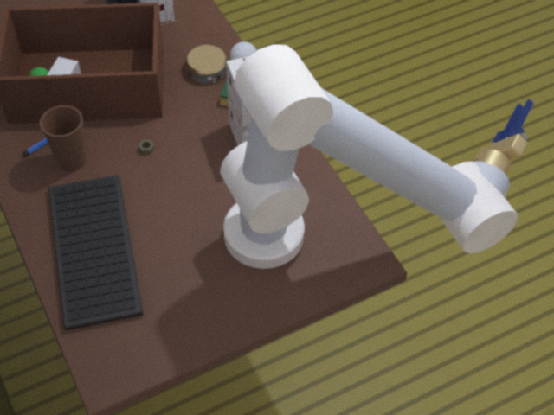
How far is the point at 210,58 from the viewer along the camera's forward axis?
1.822 m

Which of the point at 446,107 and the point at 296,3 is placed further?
the point at 296,3

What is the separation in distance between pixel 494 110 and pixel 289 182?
62.79 inches

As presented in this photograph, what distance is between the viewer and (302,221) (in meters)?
1.583

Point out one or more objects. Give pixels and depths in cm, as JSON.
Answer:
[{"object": "nut", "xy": [147, 150], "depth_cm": 170.2}, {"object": "cup", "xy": [67, 144], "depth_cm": 161.4}]

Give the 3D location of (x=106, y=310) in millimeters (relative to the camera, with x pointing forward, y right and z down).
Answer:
(1489, -282, 171)

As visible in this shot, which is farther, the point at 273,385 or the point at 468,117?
the point at 468,117

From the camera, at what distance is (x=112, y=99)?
1721 millimetres

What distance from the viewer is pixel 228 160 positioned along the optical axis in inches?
58.07

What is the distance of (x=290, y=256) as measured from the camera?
1.559 meters

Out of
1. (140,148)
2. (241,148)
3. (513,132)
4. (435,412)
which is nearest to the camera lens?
(241,148)

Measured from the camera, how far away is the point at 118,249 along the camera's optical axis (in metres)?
1.562

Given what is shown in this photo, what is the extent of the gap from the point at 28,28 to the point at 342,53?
1393mm

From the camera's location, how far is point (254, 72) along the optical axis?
1.310 metres

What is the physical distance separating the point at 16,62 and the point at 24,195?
32.6 centimetres

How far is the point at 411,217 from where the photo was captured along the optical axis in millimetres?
2597

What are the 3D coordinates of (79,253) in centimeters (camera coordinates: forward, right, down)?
(155.6, -34.2, 8.0)

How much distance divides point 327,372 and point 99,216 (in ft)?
3.009
